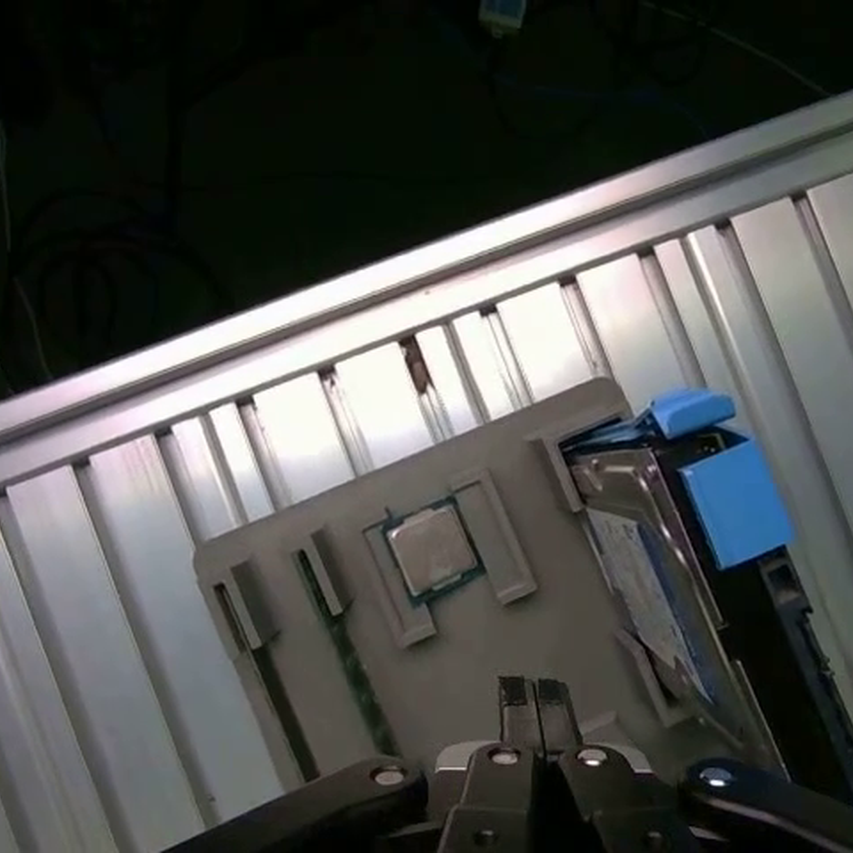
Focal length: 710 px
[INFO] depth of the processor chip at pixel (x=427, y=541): 30.6 centimeters.
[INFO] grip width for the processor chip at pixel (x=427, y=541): 3.2 centimeters.
